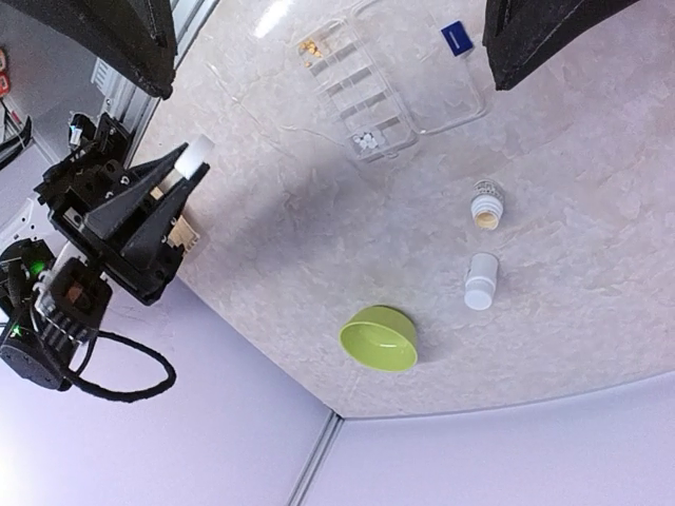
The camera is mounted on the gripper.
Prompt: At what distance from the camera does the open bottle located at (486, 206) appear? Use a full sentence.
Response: In this image, the depth of the open bottle located at (486, 206) is roughly 0.304 m.

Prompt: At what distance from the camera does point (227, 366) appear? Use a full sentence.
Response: Relative to the camera, point (227, 366) sits at a depth of 0.794 m.

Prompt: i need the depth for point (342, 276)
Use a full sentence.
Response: Looking through the camera, point (342, 276) is about 0.505 m away.

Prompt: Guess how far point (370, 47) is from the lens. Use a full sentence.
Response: From the look of it, point (370, 47) is 0.291 m from the camera.

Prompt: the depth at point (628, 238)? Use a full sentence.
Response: The range from the camera to point (628, 238) is 0.296 m.

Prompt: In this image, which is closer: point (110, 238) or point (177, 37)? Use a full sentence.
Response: Of point (110, 238) and point (177, 37), the lower depth value goes to point (110, 238).

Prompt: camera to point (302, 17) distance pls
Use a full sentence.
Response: From where the picture was taken, point (302, 17) is about 0.291 m away.

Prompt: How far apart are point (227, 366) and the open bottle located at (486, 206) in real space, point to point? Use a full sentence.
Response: The distance from point (227, 366) to the open bottle located at (486, 206) is 0.686 m.

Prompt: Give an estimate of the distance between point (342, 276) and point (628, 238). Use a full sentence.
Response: The real-world distance between point (342, 276) and point (628, 238) is approximately 0.358 m.

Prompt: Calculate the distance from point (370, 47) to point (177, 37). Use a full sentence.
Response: Measured in 3D, the distance from point (370, 47) to point (177, 37) is 0.226 m.

